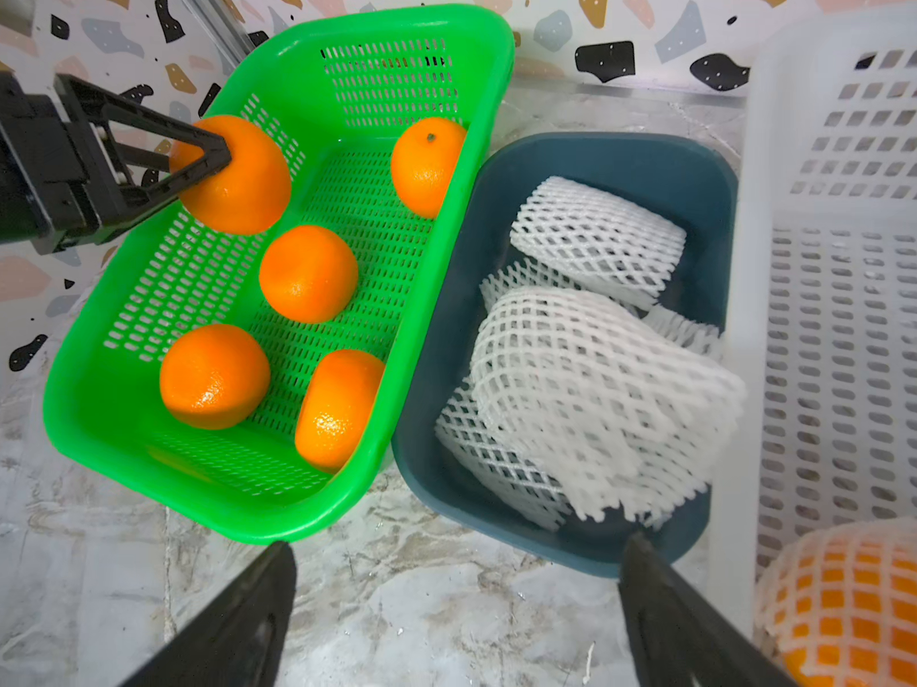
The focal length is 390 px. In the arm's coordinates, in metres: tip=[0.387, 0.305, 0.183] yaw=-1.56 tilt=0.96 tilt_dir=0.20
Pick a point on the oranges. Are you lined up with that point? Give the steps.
Oranges: at (212, 374)
Going straight down, the gripper lands at: (531, 556)
Gap right in the picture ~ -0.212 m
Gap up in the picture ~ 0.106 m
Picture right, in the arm's axes = (cos(yaw), sin(yaw)) = (cos(-1.56), sin(-1.56)) = (0.011, -1.000)
Picture up, in the arm's axes = (-sin(yaw), cos(yaw)) = (1.000, 0.011)
Move = gap right * picture right + gap up * picture up = -0.212 * (0.011, -1.000) + 0.106 * (1.000, 0.011) = (0.104, 0.213) m
Target = tip + move = (0.387, 0.305) + (0.104, 0.213) = (0.491, 0.518) m
Length of the move = sqrt(0.104**2 + 0.213**2) = 0.237 m
Lined up (within 0.02 m)? 0.237 >= 0.02, so no
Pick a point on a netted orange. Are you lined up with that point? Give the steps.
Netted orange: at (881, 600)
Going straight down, the gripper lands at: (531, 556)
Gap right in the picture ~ 0.133 m
Gap up in the picture ~ -0.012 m
Picture right, in the arm's axes = (cos(yaw), sin(yaw)) = (cos(-1.56), sin(-1.56)) = (0.011, -1.000)
Picture up, in the arm's axes = (-sin(yaw), cos(yaw)) = (1.000, 0.011)
Move = gap right * picture right + gap up * picture up = 0.133 * (0.011, -1.000) + (-0.012) * (1.000, 0.011) = (-0.011, -0.133) m
Target = tip + move = (0.387, 0.305) + (-0.011, -0.133) = (0.376, 0.172) m
Length of the move = sqrt((-0.011)**2 + (-0.133)**2) = 0.133 m
Lined up (within 0.02 m)? 0.133 >= 0.02, so no
